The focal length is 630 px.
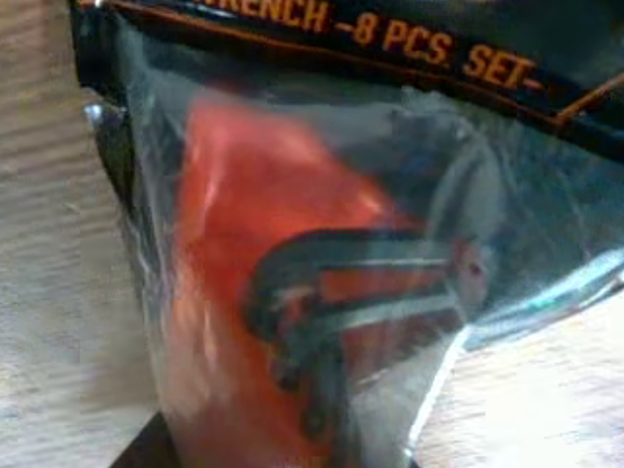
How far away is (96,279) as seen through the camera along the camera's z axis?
93mm

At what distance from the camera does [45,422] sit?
10.8 centimetres

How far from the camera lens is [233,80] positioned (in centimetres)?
7.9

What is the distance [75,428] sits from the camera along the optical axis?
11.0 centimetres

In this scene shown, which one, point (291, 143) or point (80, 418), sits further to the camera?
point (80, 418)

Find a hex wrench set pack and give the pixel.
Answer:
(287, 254)

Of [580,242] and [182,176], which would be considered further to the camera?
[580,242]

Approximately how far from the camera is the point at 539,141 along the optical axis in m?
0.09

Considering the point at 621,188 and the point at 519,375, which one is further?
the point at 519,375

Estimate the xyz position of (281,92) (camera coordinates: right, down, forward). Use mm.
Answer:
(-4, -18, 81)

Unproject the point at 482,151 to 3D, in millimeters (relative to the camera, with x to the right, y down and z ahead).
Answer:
(24, -12, 91)

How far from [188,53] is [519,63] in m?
0.04

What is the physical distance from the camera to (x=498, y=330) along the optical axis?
11.0cm

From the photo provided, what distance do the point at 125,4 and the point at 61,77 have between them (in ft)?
0.04

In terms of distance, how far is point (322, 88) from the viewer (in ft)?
0.27

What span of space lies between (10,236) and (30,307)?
13 mm

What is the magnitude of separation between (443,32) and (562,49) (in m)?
0.02

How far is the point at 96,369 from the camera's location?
10.3 centimetres
